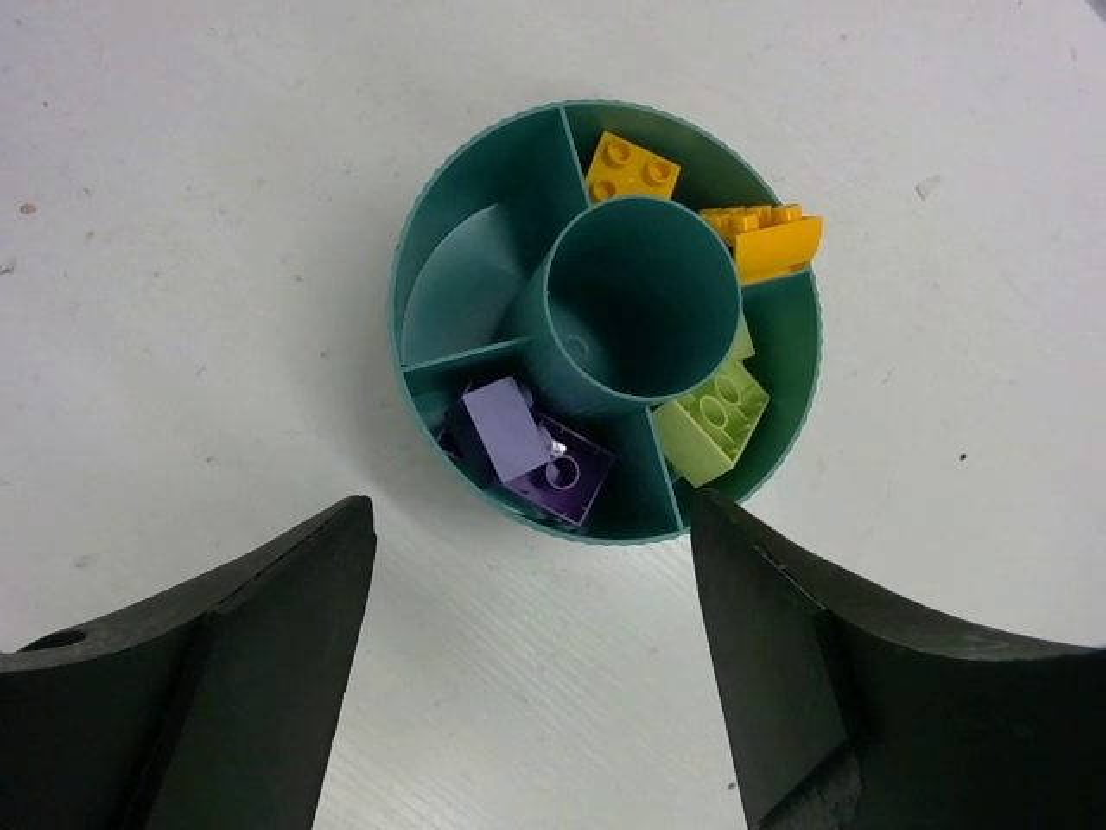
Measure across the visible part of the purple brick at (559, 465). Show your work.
Actual size ≈ 3.1 cm
Edges: (539, 506), (576, 433)
Size in the image = √((576 − 539)² + (506 − 433)²) = 82 px
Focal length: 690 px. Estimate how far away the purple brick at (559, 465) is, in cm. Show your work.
Distance from the camera = focal length × actual size ÷ size in the image = 690 × 3.1 ÷ 82 = 26.1 cm
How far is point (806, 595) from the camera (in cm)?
8.7
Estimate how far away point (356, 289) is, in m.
0.30
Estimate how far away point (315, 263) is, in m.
0.30
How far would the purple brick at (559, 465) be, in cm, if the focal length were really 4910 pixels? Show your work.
Distance from the camera = focal length × actual size ÷ size in the image = 4910 × 3.1 ÷ 82 = 185.6 cm
